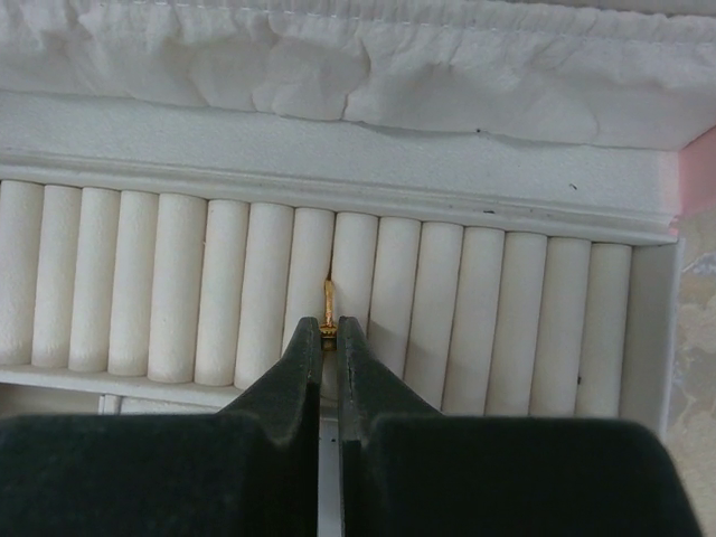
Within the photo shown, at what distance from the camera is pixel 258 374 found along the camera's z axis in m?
0.149

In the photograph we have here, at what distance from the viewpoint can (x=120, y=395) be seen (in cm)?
14.2

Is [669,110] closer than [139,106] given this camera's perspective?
Yes

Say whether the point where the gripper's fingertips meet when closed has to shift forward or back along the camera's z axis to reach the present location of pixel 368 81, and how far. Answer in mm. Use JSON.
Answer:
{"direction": "back", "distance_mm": 34}

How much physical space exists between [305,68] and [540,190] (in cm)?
7.3

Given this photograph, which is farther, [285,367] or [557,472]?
[285,367]

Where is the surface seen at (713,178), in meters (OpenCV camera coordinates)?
(0.091, -0.023, 0.129)

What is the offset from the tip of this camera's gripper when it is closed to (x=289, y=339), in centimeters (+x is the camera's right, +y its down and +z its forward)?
(-1.3, 0.4, 0.1)

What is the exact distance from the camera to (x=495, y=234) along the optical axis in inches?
5.97

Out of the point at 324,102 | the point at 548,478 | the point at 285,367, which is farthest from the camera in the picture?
the point at 324,102

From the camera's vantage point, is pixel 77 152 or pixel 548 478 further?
pixel 77 152

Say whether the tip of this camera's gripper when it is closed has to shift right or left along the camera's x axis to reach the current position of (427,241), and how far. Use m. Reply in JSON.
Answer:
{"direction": "right", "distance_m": 0.030}

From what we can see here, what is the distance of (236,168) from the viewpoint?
139 mm

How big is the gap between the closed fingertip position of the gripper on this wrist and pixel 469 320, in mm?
43

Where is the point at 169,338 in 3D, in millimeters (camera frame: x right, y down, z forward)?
(-59, 22, 149)

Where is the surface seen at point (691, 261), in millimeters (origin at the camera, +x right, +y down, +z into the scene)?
(149, -3, 222)

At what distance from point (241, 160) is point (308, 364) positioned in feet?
0.223

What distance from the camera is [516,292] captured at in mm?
152

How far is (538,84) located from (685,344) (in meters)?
0.169

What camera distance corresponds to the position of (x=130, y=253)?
15.0cm

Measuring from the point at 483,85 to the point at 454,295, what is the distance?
64 millimetres

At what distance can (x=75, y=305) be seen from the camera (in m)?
0.150

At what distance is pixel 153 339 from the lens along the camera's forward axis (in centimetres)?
14.9

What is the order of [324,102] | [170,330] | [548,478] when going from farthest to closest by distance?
[170,330]
[324,102]
[548,478]

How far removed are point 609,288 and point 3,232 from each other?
0.190 m

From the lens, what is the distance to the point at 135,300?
0.150m
